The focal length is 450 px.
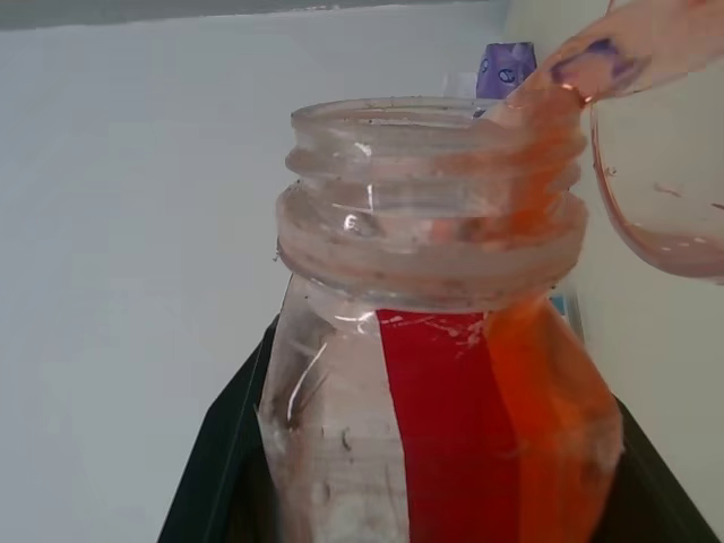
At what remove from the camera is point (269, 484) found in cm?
6.4

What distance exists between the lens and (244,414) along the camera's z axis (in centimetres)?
6.8

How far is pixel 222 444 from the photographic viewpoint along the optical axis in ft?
0.212

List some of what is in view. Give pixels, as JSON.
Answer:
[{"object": "tilted bottle", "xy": [436, 373]}]

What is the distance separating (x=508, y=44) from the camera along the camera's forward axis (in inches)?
22.25

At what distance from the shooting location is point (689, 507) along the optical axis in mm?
63

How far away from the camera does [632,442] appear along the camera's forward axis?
0.072 m

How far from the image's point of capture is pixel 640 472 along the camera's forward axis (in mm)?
68

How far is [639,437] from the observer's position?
0.072 meters
